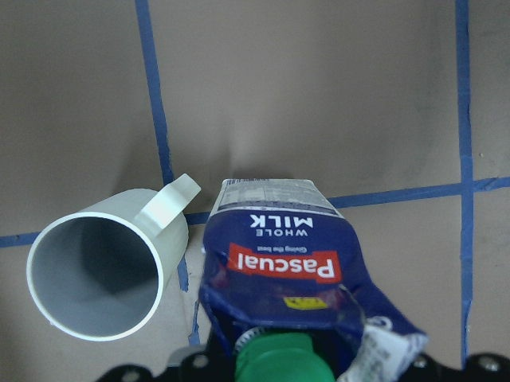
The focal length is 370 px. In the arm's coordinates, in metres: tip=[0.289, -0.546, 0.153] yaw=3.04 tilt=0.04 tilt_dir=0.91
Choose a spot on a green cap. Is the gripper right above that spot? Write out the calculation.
Green cap: at (280, 354)
Spot straight below the gripper: (275, 236)
Error right in the picture ≈ -0.003 m
Error up in the picture ≈ 0.014 m (measured parallel to the ground, though from here the point appears below the landing spot)
Picture right, in the arm's axes = (cos(yaw), sin(yaw)) = (cos(3.04), sin(3.04)) = (-0.995, 0.101)
Picture up, in the arm's axes = (-sin(yaw), cos(yaw)) = (-0.101, -0.995)
Move = error right × picture right + error up × picture up = -0.003 × (-0.995, 0.101) + 0.014 × (-0.101, -0.995) = (0.002, -0.014) m
New position = tip + move = (0.289, -0.546) + (0.002, -0.014) = (0.291, -0.560) m
Length of the move = √(0.002² + (-0.014)²) = 0.014 m
Lined up (within 0.02 m)? 0.014 < 0.02, so yes
